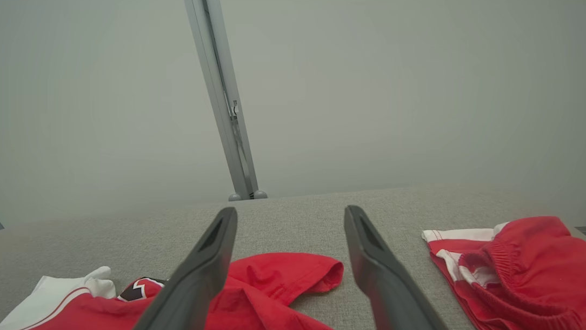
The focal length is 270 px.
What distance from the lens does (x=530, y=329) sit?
0.18m

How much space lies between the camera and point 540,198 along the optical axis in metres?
0.71

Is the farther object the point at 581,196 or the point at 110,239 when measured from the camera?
the point at 581,196

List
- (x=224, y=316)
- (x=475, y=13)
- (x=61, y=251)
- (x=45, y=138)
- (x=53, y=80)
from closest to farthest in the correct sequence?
(x=224, y=316) < (x=61, y=251) < (x=475, y=13) < (x=53, y=80) < (x=45, y=138)

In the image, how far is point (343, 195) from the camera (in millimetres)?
478

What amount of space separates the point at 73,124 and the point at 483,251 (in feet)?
3.23

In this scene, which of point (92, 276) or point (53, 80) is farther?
point (53, 80)

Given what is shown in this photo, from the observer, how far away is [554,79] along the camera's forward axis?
0.60 meters

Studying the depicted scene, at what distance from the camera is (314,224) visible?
0.38 metres

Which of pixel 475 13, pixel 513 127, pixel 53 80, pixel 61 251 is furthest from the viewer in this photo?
pixel 53 80

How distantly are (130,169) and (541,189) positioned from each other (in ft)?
3.83

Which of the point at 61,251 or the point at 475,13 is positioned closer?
the point at 61,251

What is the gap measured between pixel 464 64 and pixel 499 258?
0.54 meters

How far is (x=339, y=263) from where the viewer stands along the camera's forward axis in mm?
262

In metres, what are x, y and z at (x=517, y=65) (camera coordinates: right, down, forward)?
(0.495, -0.219, 0.602)

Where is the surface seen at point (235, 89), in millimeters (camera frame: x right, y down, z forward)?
(-147, -191, 697)

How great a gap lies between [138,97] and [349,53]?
0.55 meters

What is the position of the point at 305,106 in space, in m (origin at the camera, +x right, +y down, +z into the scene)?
(0.030, -0.146, 0.695)

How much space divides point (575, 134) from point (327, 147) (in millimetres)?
600

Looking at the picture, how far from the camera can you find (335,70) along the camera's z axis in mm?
655

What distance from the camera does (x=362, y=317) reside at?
22.9cm

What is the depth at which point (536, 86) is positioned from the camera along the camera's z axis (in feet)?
2.01

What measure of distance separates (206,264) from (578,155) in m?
0.94
